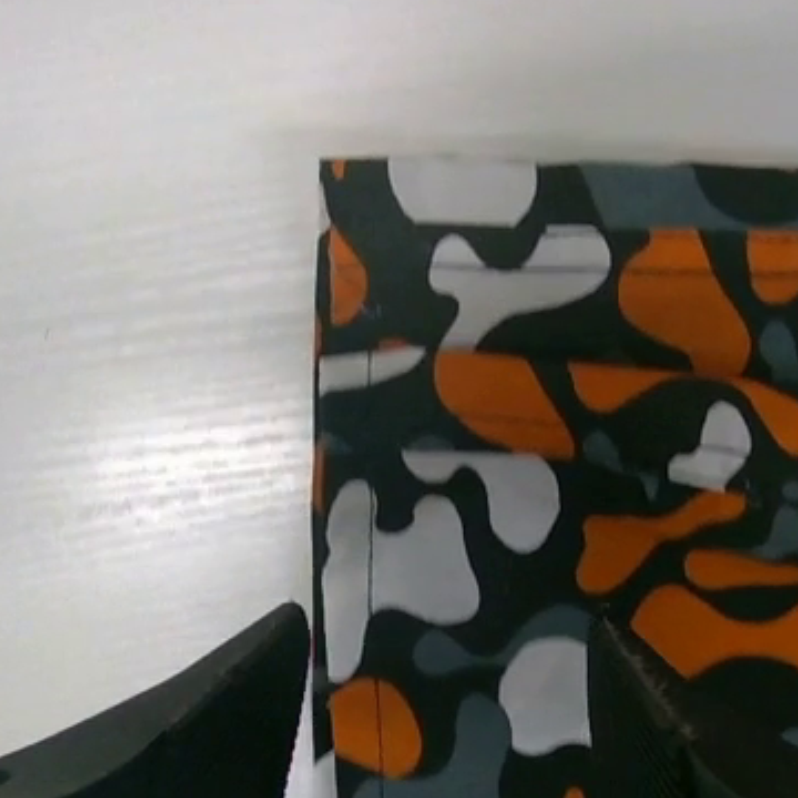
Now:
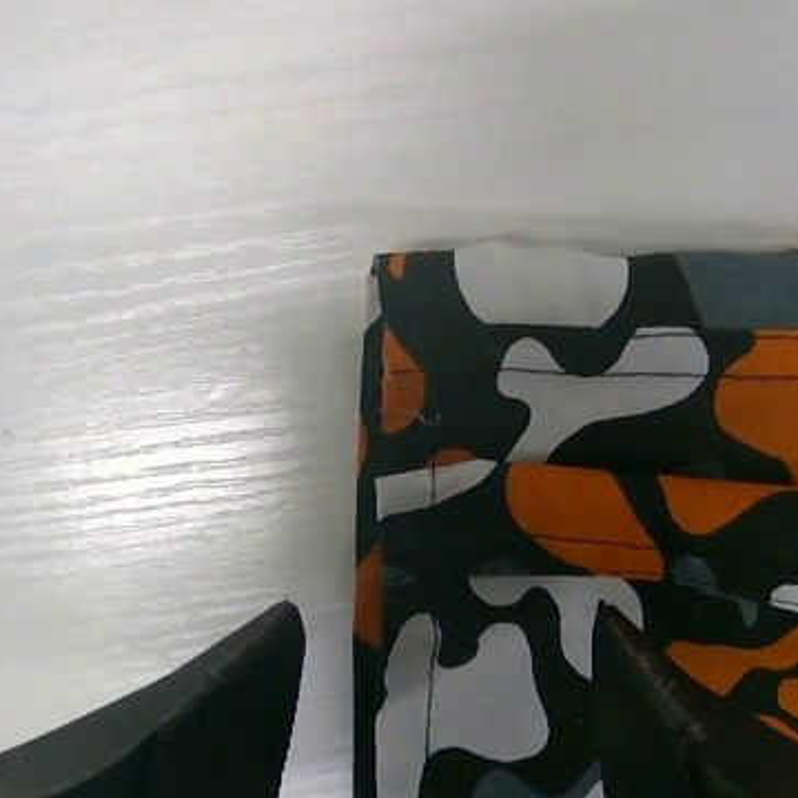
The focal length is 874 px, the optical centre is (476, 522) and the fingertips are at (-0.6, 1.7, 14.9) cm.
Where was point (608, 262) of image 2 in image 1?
[520, 168]
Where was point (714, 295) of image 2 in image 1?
[613, 198]
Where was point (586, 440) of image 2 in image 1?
[508, 330]
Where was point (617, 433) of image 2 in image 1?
[534, 324]
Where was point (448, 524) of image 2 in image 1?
[383, 403]
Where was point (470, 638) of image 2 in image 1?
[405, 507]
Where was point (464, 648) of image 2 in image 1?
[400, 515]
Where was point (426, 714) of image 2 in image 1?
[368, 574]
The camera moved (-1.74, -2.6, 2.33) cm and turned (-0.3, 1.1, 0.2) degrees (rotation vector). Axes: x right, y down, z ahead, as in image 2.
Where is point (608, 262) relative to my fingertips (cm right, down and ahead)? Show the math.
Same point in image 1: (520, 168)
Lens distortion: small
Corrected for the turn = (520, 168) rotated by (0.3, -1.1, -0.2) degrees = (502, 163)
Parallax in x = 502 − 608 = -106 px
Pixels from centre = 502 − 476 = 26 px
Depth = (focal length × move right − pixels from centre × move ahead) ÷ parallax = (874 × (-1.74) − 26 × 2.33) ÷ (-106) = (-1520.76 − 60.58) ÷ (-106) = -1581.34 ÷ (-106) = 14.9 cm
Right of the camera = (x − centre x) × depth ÷ focal length = (608 − 476) × 14.9 ÷ 874 = 2.3 cm
Down from the camera = (y − centre y) × depth ÷ focal length = (262 − 522) × 14.9 ÷ 874 = -4.4 cm
From the fingertips = (right, down, depth) − fingertips = (2.3, -4.4, 14.9) − (-0.6, 1.7, 14.9) = (2.9, -6.1, 0.0) cm
Would the fingertips close on that exact spot? no
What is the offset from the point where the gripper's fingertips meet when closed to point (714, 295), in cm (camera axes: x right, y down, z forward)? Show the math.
Same point in image 1: (613, 198)
Lens distortion: small
Corrected for the turn = (613, 198) rotated by (0.3, -1.1, -0.2) degrees = (595, 193)
Parallax in x = 595 − 714 = -119 px
Pixels from centre = 595 − 476 = 119 px
Depth = (focal length × move right − pixels from centre × move ahead) ÷ parallax = (874 × (-1.74) − 119 × 2.33) ÷ (-119) = (-1520.76 − 277.27) ÷ (-119) = -1798.03 ÷ (-119) = 15.1 cm
Right of the camera = (x − centre x) × depth ÷ focal length = (714 − 476) × 15.1 ÷ 874 = 4.1 cm
Down from the camera = (y − centre y) × depth ÷ focal length = (295 − 522) × 15.1 ÷ 874 = -3.9 cm
From the fingertips = (right, down, depth) − fingertips = (4.1, -3.9, 15.1) − (-0.6, 1.7, 14.9) = (4.7, -5.6, 0.2) cm
Would the fingertips close on that exact spot? no
